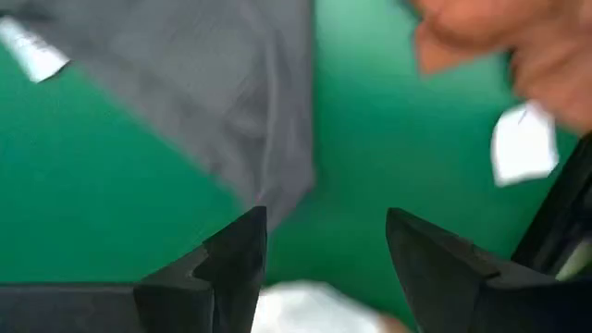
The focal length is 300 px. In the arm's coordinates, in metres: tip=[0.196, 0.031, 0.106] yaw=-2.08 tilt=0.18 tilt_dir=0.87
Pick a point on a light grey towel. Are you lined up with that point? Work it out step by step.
Light grey towel: at (200, 60)
Where the gripper would land: (342, 145)
Offset right in the picture: about -0.097 m
Offset up in the picture: about 0.057 m
Picture right, in the arm's axes = (cos(yaw), sin(yaw)) = (cos(-2.08), sin(-2.08)) = (-0.487, -0.873)
Picture up, in the arm's axes = (-sin(yaw), cos(yaw)) = (0.873, -0.487)
Move = offset right * picture right + offset up * picture up = -0.097 * (-0.487, -0.873) + 0.057 * (0.873, -0.487) = (0.097, 0.057) m
New position = tip + move = (0.196, 0.031) + (0.097, 0.057) = (0.293, 0.088) m
Distance to move = sqrt(0.097^2 + 0.057^2) = 0.113 m
Lined up (within 0.02 m)? 0.113 >= 0.02, so no
